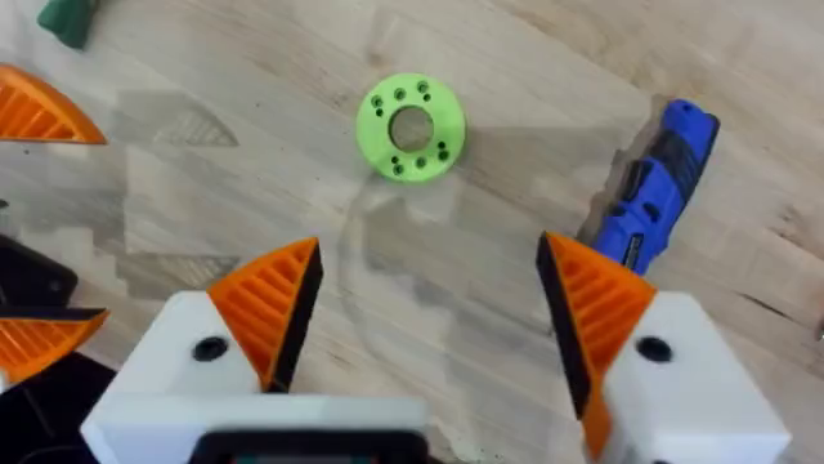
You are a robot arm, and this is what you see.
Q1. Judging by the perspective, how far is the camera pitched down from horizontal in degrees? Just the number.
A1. 80

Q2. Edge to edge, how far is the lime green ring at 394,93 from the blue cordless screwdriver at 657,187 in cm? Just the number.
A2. 12.8

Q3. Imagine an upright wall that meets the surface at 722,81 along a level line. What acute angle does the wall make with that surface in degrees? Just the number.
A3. 90

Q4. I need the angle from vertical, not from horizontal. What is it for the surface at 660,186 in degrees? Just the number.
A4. 75

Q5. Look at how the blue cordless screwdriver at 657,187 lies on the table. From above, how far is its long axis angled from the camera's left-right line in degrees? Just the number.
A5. 65

